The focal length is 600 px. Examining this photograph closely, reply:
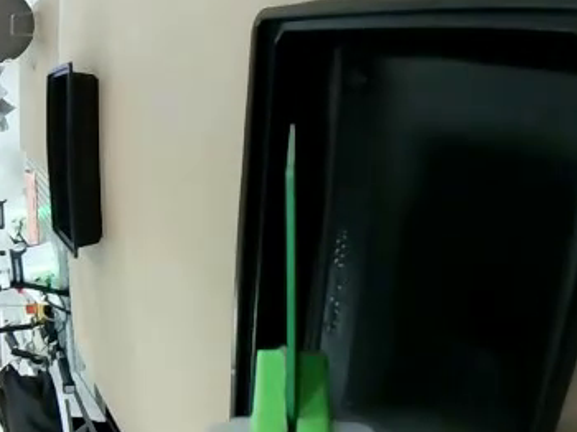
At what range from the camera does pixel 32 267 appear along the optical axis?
5.546 feet

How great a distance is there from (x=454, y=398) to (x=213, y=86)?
208mm

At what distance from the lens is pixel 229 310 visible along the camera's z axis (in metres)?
0.32

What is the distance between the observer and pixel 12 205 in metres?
2.39

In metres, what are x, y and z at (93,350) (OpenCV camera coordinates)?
(-0.236, 0.162, 0.671)

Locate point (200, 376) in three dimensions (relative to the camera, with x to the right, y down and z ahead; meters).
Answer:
(-0.057, 0.104, 0.368)

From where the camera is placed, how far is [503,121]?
151 mm

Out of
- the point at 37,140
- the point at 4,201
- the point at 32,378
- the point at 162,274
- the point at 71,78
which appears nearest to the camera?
the point at 162,274

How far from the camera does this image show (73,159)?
20.77 inches

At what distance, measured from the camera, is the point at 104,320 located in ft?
1.97

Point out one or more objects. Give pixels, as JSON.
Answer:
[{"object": "BCB", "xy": [292, 243]}]

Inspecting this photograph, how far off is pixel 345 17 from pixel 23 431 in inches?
76.03

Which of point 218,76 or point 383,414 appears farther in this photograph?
point 218,76

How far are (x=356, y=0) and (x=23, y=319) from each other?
2659mm

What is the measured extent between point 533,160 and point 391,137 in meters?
0.06

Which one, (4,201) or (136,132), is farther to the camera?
(4,201)

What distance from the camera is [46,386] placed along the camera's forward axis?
1784mm

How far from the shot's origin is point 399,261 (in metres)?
0.19
